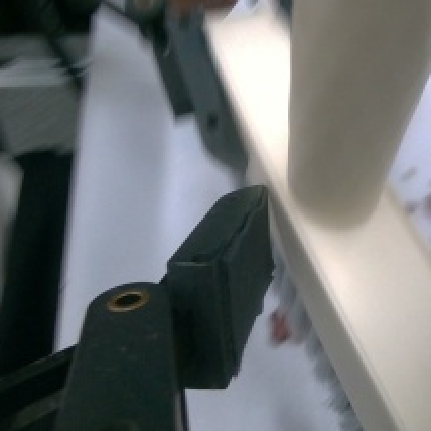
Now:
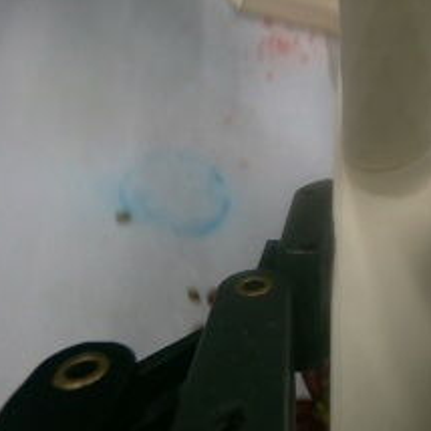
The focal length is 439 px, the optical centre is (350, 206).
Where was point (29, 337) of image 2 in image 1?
[181, 213]
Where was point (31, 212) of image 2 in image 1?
[167, 147]
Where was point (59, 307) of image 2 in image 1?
[195, 197]
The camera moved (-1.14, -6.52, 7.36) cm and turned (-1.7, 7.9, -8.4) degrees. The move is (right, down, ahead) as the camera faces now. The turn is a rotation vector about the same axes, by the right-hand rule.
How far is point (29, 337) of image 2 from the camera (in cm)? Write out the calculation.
Same point in image 1: (181, 213)
Lens distortion: small
Without the rotation = (181, 213) rotated by (1.7, -7.9, 8.4) degrees = (109, 169)
Shift in y = 169 - 337 = -168 px
Pixels from centre = 169 - 206 = -37 px
Depth = (focal length * move down - pixels from centre * move ahead) / shift = (439 * (-6.52) - (-37) * 7.36) / (-168) = (-2862.28 - (-272.32)) / (-168) = -2589.96 / (-168) = 15.4 cm
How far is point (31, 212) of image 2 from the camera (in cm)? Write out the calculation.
Same point in image 1: (167, 147)
Lens distortion: small
Without the rotation = (167, 147) rotated by (1.7, -7.9, 8.4) degrees = (103, 96)
Shift in y = 96 - 212 = -116 px
Pixels from centre = 96 - 206 = -110 px
Depth = (focal length * move down - pixels from centre * move ahead) / shift = (439 * (-6.52) - (-110) * 7.36) / (-116) = (-2862.28 - (-809.6)) / (-116) = -2052.68 / (-116) = 17.7 cm
